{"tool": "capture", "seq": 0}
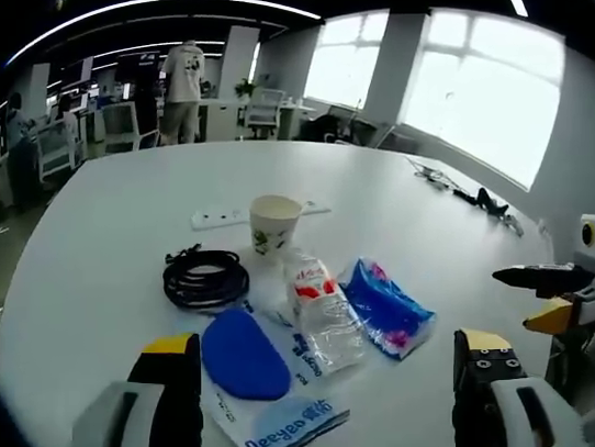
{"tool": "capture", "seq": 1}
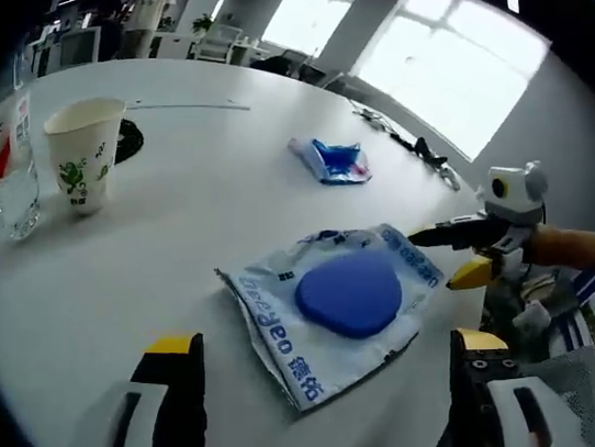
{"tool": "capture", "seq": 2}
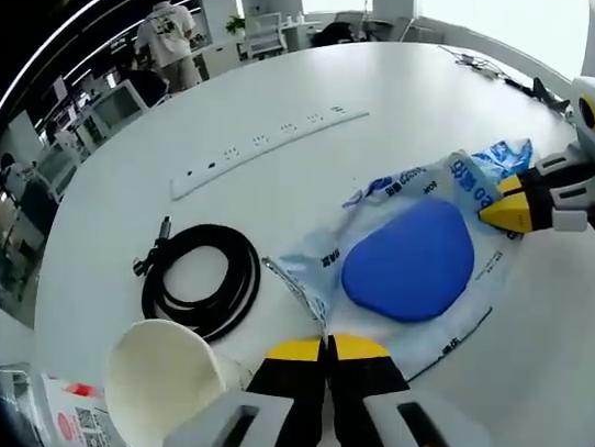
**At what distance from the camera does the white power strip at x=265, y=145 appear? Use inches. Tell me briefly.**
11.2 inches from the camera.

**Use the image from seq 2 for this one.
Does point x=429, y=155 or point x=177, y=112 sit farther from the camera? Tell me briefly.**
Point x=177, y=112 lies farther out.

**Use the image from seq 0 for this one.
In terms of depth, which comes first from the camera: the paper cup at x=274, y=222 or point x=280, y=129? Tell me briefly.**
Looks like the paper cup at x=274, y=222.

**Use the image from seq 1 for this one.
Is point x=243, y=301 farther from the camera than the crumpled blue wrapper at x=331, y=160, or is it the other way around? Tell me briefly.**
My answer is the crumpled blue wrapper at x=331, y=160.

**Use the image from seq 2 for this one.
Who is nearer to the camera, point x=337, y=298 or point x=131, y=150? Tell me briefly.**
Should be point x=337, y=298.

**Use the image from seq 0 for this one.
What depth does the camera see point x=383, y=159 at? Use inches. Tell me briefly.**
It's roughly 43.1 inches from the lens.

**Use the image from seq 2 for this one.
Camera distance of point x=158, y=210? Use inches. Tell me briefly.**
I'd say 9.8 inches.

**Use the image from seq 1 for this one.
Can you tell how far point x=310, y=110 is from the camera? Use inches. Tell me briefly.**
Its depth is about 24.5 inches.

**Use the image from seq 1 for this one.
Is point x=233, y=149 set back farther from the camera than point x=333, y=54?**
No.

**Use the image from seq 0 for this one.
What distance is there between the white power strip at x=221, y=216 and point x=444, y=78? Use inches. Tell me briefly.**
approx 108.0 inches

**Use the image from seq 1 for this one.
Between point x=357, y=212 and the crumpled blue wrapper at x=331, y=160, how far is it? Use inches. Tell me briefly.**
About 4.1 inches apart.

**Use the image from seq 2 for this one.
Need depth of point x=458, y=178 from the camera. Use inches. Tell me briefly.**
Point x=458, y=178 sits about 6.5 inches away.

